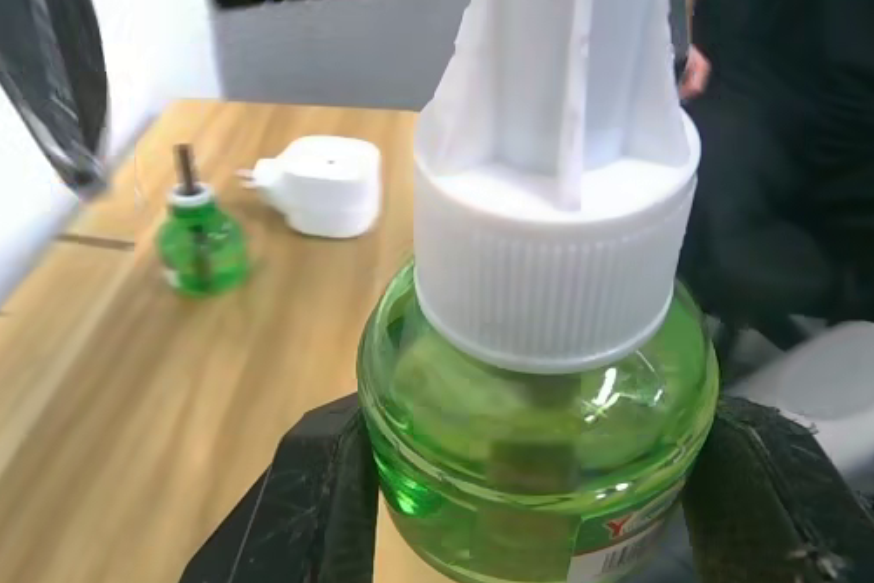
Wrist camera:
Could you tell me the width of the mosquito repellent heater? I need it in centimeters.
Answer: 8.1
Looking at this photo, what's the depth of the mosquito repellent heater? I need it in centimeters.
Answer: 40.7
